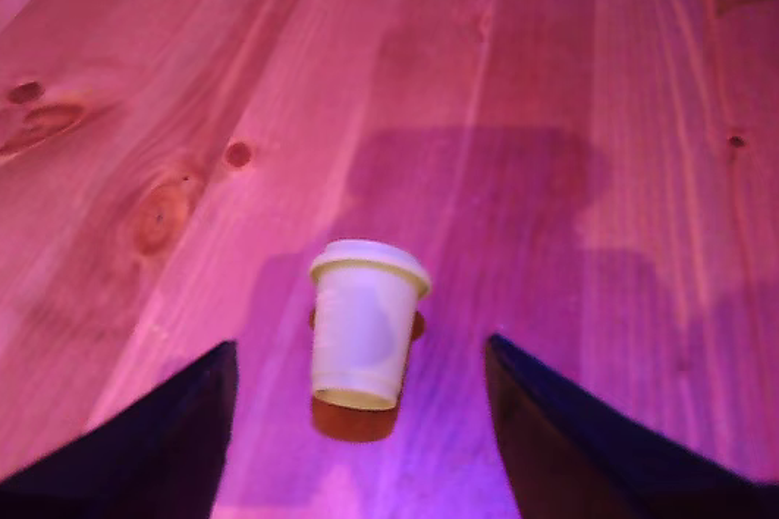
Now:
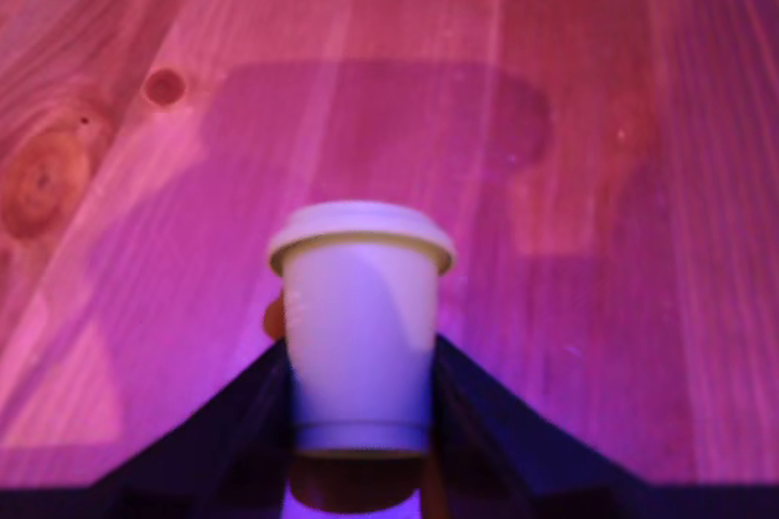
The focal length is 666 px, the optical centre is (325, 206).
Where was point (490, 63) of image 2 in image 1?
[467, 133]
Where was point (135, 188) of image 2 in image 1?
[218, 222]
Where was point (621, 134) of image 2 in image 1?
[557, 182]
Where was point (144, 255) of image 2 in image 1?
[223, 265]
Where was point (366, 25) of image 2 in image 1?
[379, 108]
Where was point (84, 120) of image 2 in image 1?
[185, 178]
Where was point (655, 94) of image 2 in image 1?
[587, 153]
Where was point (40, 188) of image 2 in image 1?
[157, 223]
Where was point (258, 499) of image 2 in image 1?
on the gripper
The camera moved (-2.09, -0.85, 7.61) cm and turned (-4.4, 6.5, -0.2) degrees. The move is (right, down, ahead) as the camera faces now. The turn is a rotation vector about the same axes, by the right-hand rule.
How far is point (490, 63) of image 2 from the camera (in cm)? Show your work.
Match in image 1: (467, 133)
Lens distortion: small
Without the rotation = (467, 133) rotated by (4.4, -6.5, 0.2) degrees = (391, 83)
Shift in x = 391 - 490 = -99 px
Pixels from centre = 391 - 325 = 66 px
Depth = (focal length * move right - pixels from centre * move ahead) / shift = (666 * (-2.09) - 66 * 7.61) / (-99) = (-1391.94 - 502.26) / (-99) = -1894.2 / (-99) = 19.1 cm
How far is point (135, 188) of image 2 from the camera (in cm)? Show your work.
Match in image 1: (218, 222)
Lens distortion: small
Without the rotation = (218, 222) rotated by (4.4, -6.5, 0.2) degrees = (139, 170)
Shift in y = 170 - 188 = -18 px
Pixels from centre = 170 - 206 = -36 px
Depth = (focal length * move down - pixels from centre * move ahead) / shift = (666 * (-0.85) - (-36) * 7.61) / (-18) = (-566.1 - (-273.96)) / (-18) = -292.14 / (-18) = 16.2 cm
